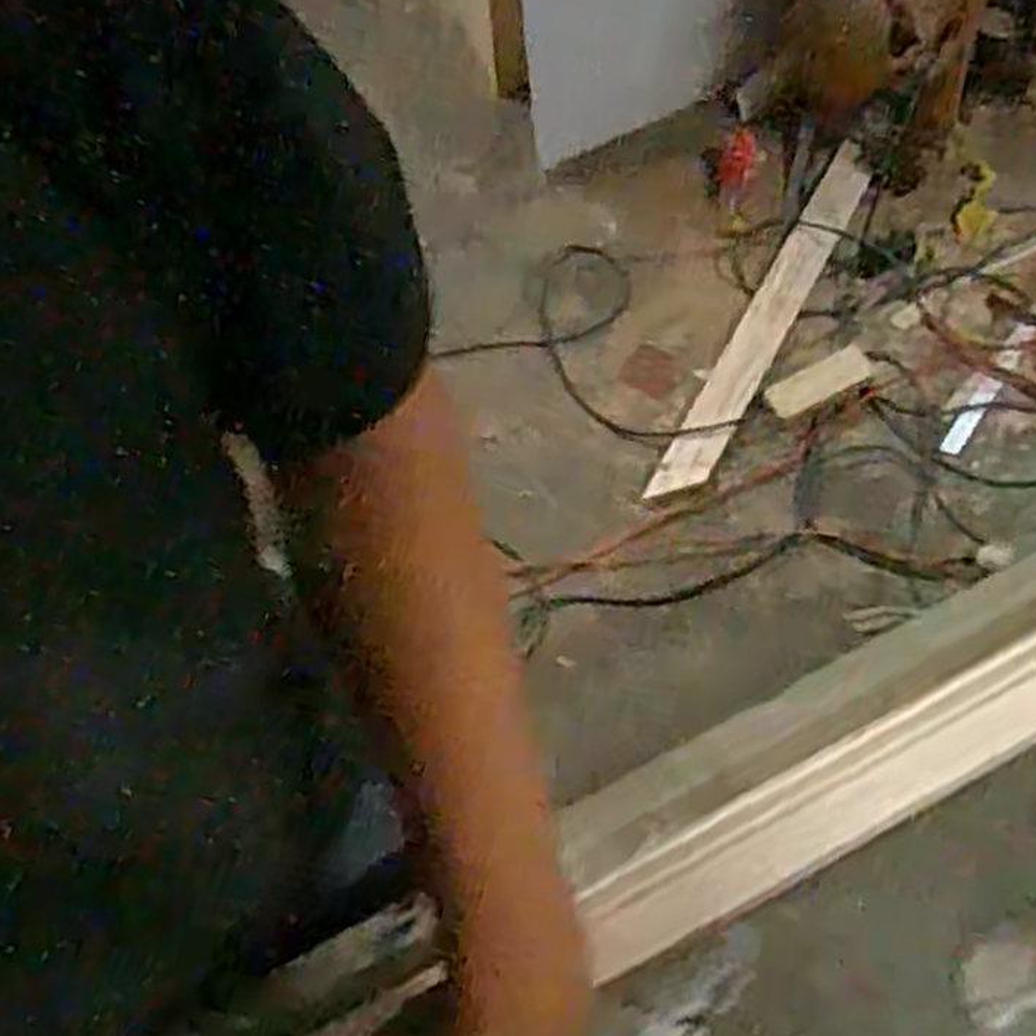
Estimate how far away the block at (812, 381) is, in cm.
166.5
